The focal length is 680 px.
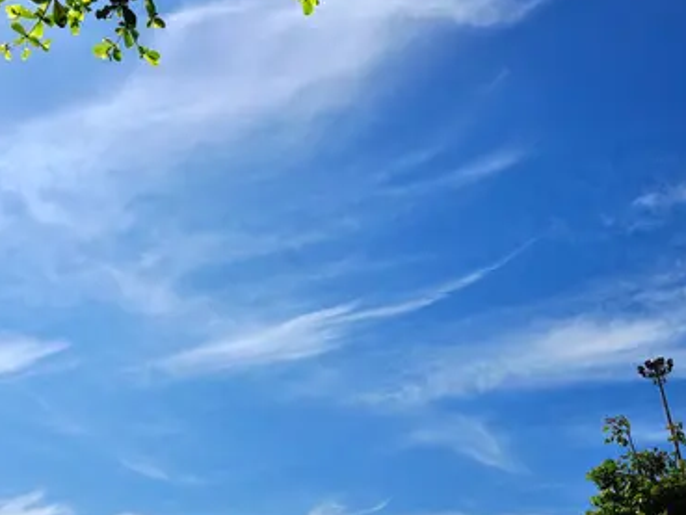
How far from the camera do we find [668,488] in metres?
21.0

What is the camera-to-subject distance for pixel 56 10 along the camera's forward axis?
5493 mm

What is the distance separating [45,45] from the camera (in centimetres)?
571

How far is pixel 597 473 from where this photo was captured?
2267 centimetres

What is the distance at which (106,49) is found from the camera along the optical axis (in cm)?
593

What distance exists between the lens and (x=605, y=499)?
22.2 meters

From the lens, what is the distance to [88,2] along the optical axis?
5.85 m

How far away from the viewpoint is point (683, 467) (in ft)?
72.9
